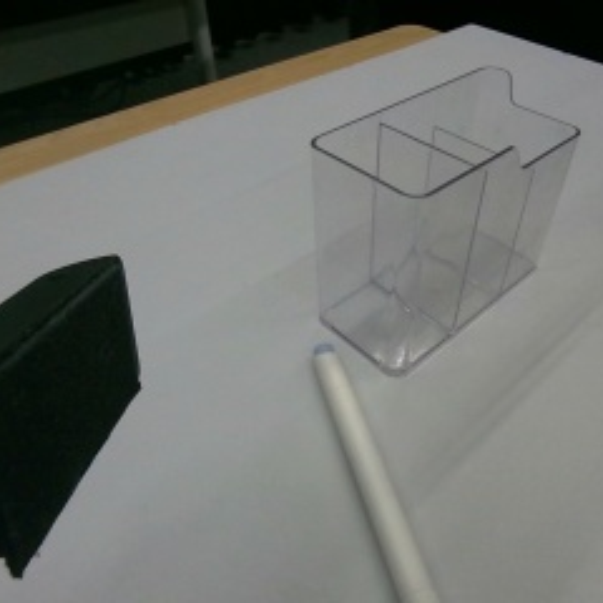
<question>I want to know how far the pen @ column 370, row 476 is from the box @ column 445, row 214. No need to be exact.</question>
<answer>Approx. 11 cm</answer>
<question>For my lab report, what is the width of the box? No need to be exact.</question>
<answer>Approx. 15 cm</answer>
